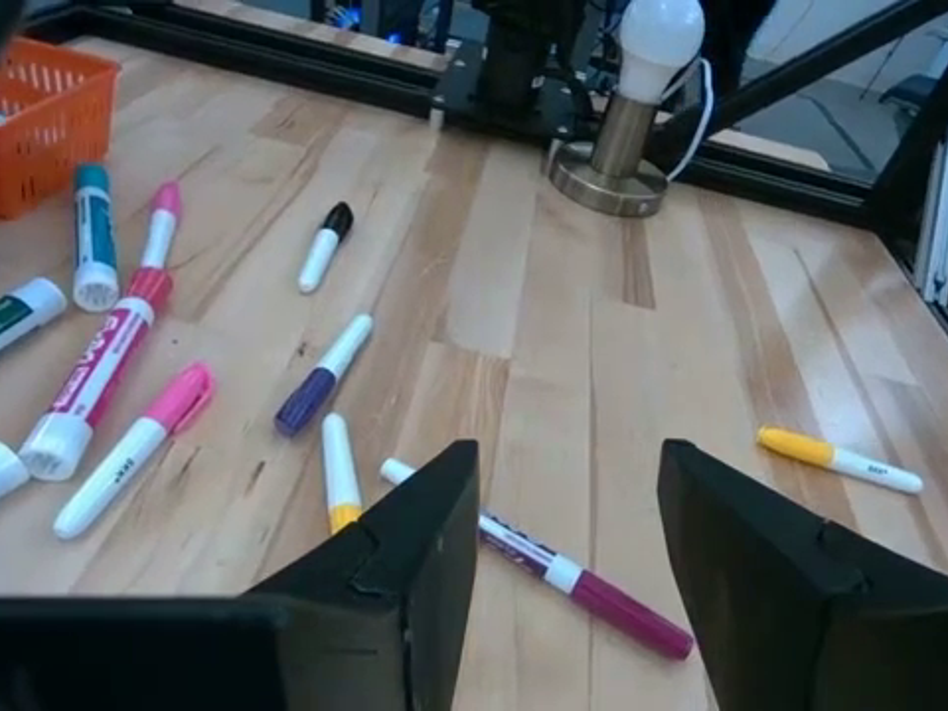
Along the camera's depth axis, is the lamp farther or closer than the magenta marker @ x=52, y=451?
farther
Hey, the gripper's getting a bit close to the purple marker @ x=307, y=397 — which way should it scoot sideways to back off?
right
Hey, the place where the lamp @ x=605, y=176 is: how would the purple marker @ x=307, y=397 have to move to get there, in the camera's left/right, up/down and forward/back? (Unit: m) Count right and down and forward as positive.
[0.161, -0.162, 0.230]
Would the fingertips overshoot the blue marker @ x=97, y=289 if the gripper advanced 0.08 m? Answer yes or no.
no
